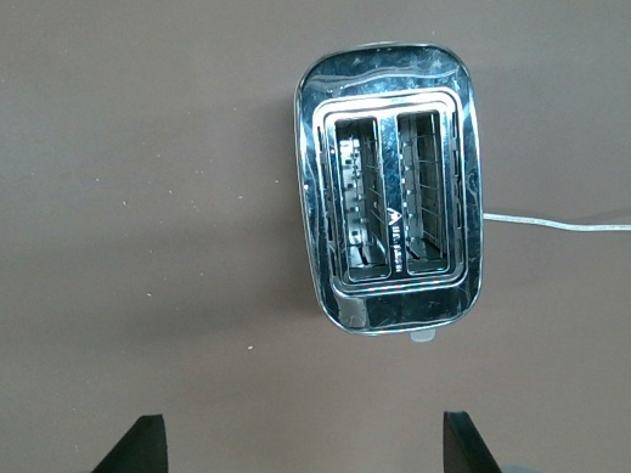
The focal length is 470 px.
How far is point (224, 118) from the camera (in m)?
0.559
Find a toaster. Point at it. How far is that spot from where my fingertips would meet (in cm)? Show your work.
Where the fingertips would meet: at (305, 421), depth ~ 16.4 cm
Toaster: at (386, 114), depth ~ 39.2 cm
Ahead = object depth - fingertip depth = 39.2 - 16.4 = 22.8 cm
Right of the fingertips ~ 5.2 cm
Down from the fingertips ~ -17.2 cm
Total distance = sqrt(ahead**2 + right**2 + down**2) = sqrt(22.8**2 + 5.2**2 + (-17.2)**2) = 29.0 cm
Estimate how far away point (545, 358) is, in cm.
62.7
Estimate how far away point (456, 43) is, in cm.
54.9
